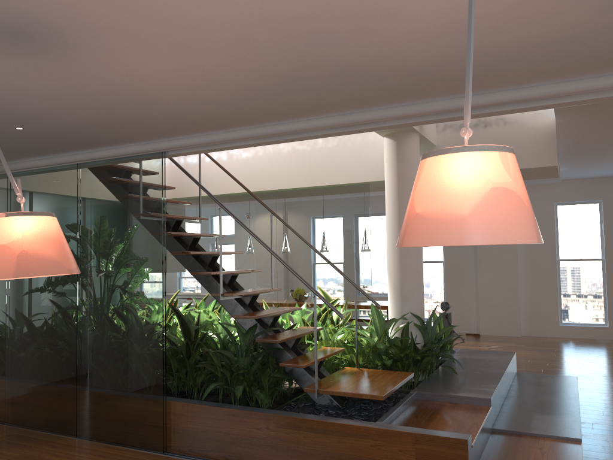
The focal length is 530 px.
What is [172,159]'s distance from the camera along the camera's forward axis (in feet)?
14.2

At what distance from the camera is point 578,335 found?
9036 mm

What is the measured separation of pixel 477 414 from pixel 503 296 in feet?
20.1

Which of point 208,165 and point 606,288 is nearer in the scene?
point 208,165

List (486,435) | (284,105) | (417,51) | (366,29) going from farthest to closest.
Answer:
(486,435), (284,105), (417,51), (366,29)

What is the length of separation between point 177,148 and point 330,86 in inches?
61.9

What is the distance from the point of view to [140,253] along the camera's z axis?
414 cm

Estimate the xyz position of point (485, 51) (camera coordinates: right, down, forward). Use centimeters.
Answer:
(80, -79, 236)

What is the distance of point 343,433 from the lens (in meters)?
3.41

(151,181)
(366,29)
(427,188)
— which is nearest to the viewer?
(427,188)

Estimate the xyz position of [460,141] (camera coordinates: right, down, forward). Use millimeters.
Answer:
(1560, -900, 5374)

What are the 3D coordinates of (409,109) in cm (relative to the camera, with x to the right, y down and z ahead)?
(60, -71, 313)

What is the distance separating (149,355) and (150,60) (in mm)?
2448

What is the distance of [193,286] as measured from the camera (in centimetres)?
698

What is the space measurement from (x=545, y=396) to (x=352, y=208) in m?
2.69

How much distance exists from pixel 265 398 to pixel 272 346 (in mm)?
503

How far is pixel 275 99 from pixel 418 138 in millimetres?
2252

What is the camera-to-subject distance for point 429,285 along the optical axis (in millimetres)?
10268

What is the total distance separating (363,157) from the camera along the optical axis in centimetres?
583

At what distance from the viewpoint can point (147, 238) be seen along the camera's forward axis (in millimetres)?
4116

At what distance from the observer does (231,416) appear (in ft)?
12.4

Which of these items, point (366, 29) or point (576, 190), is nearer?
point (366, 29)

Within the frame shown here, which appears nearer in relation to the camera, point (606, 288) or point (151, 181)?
point (151, 181)
